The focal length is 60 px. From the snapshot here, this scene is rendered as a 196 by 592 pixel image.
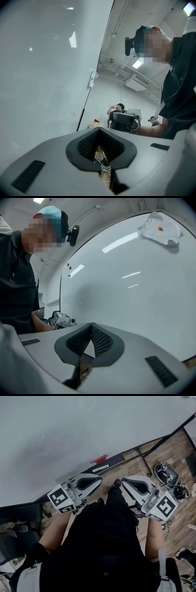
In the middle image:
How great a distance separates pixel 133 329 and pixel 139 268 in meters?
0.235

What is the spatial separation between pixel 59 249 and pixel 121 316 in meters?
2.308

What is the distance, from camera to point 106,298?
0.874 feet

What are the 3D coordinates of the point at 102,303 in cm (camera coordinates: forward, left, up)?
(27.5, -2.1, -3.6)

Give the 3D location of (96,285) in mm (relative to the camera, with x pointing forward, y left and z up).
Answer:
(302, 9, 54)

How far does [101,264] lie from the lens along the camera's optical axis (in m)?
0.293

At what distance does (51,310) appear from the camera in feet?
6.461

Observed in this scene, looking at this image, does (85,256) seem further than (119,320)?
Yes

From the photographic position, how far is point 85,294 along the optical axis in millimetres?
342

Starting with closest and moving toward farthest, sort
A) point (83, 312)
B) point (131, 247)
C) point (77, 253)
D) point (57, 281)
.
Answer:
point (131, 247) < point (83, 312) < point (77, 253) < point (57, 281)

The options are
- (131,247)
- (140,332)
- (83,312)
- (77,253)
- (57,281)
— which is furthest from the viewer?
(57,281)

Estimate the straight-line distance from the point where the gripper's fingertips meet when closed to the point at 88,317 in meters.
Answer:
0.224

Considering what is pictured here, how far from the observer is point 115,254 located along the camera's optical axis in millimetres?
252

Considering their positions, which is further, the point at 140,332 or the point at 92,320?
the point at 92,320

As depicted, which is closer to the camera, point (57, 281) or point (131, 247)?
point (131, 247)

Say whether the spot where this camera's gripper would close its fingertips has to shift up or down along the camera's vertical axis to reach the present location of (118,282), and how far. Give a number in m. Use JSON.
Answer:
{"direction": "up", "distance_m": 0.109}

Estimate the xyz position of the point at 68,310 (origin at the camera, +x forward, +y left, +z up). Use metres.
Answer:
(0.436, 0.244, -0.120)

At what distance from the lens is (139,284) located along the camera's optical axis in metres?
0.194

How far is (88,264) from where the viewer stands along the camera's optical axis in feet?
1.139

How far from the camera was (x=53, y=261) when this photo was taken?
164.0 cm

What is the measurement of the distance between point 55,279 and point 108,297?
7.687ft

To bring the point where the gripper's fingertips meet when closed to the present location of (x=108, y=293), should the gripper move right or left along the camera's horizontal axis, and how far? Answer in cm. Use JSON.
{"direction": "right", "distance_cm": 6.2}

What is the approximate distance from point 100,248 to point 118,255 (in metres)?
0.147

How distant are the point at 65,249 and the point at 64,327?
2202mm

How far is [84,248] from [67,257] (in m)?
1.583

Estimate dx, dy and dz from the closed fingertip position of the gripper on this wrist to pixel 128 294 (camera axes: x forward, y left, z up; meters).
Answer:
(0.110, -0.135, 0.060)

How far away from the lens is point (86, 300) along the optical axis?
0.334 metres
